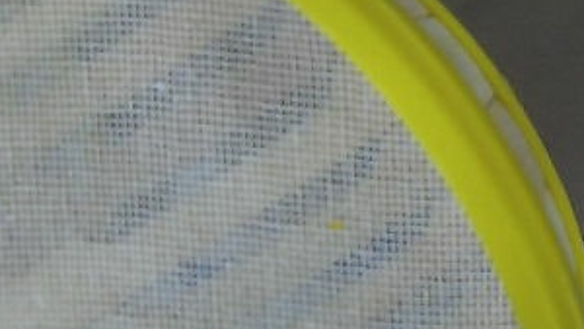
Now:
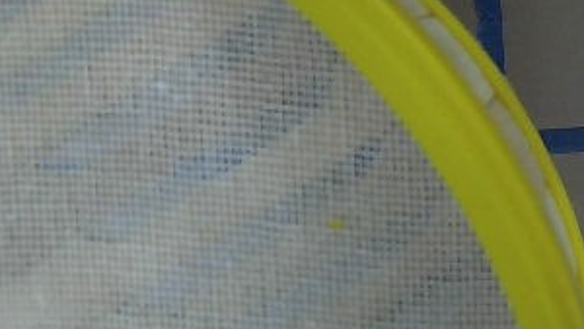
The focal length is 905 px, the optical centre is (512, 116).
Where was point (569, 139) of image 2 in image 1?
out of view
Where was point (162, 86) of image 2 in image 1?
moved
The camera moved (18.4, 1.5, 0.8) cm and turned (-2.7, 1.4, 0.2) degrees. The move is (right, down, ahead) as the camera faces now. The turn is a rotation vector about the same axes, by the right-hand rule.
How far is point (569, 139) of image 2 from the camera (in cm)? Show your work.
In image 1: out of view, so can't triangulate
Depth by eye: about 34.8 cm
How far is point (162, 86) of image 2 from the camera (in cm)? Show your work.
In image 1: it moved, so can't triangulate
Depth by eye: about 15.1 cm
